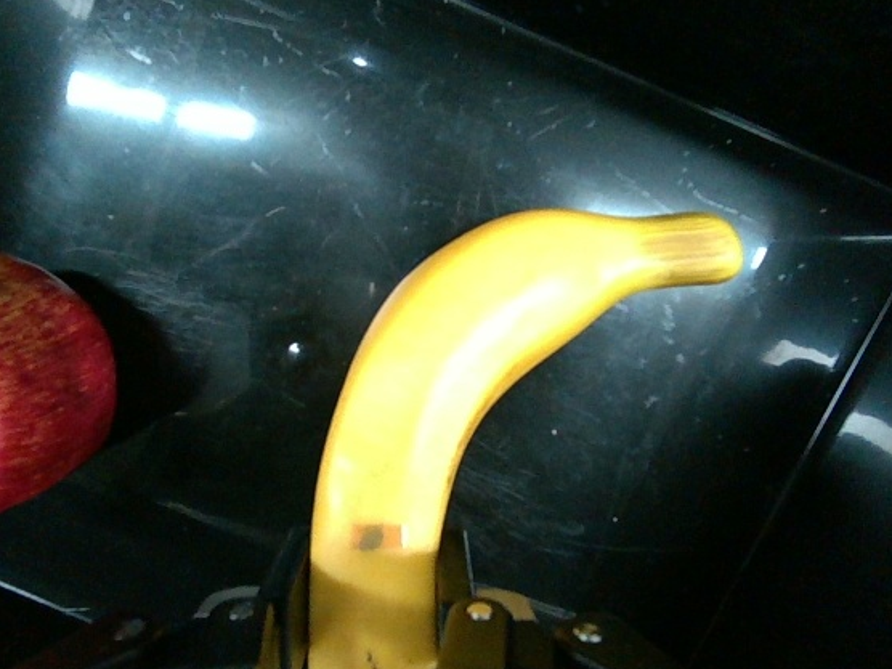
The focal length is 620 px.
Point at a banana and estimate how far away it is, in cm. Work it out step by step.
Location: (525, 281)
Edges: (310, 645), (610, 216)
Size in pixels = sqrt((610 - 310)^2 + (645 - 216)^2) = 523 px
Physical size: about 11.6 cm
Distance = focal length * physical size / size in pixels = 620 * 11.6 / 523 = 13.8 cm
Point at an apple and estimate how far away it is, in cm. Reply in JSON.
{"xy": [4, 353], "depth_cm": 13.6}
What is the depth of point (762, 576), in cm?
18.2
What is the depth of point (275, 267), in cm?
18.2
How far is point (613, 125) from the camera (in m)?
0.17
